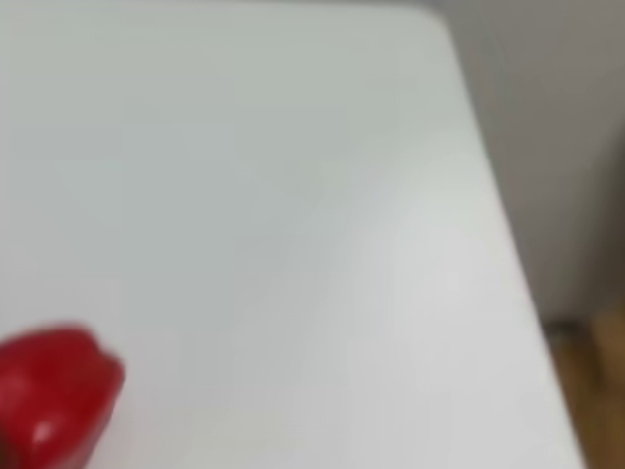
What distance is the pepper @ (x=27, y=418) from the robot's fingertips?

39.3 centimeters

